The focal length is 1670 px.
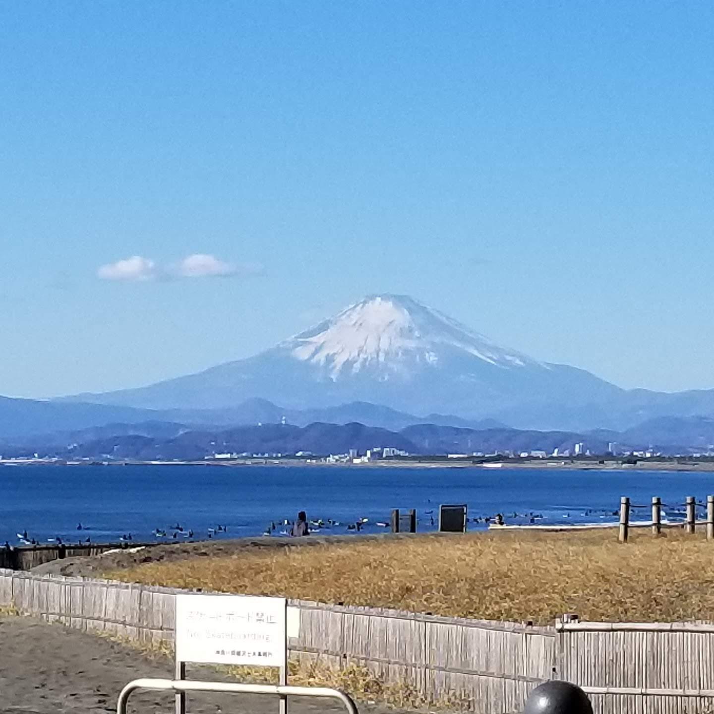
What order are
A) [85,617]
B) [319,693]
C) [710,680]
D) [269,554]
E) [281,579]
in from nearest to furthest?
[319,693] < [710,680] < [85,617] < [281,579] < [269,554]

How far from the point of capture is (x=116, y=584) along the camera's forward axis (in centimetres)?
2394

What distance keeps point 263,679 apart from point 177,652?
6521mm

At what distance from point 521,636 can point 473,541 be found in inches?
847

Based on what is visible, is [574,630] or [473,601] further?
[473,601]

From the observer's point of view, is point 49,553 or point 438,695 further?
point 49,553

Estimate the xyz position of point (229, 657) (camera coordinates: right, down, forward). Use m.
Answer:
(-0.99, 2.33, 12.98)

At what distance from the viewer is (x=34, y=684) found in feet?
65.3

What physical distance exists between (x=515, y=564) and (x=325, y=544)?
432 inches

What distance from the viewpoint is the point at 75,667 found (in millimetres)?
21188

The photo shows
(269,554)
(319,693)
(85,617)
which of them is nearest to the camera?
(319,693)

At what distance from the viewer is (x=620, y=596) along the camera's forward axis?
25.3 metres

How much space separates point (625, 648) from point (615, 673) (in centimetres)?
28

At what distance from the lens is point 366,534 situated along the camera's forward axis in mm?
45906

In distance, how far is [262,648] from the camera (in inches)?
508

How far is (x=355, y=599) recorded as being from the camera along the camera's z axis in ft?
86.6

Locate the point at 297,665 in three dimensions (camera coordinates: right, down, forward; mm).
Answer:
(-709, 3694, 20016)

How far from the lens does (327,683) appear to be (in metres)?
19.3

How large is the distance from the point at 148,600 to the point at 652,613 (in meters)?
7.19

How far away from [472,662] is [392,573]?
11.5 meters

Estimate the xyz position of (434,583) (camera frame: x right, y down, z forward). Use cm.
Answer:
(128, 375, 2767)

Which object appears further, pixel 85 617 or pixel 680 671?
pixel 85 617

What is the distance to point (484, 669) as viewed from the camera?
59.3 ft
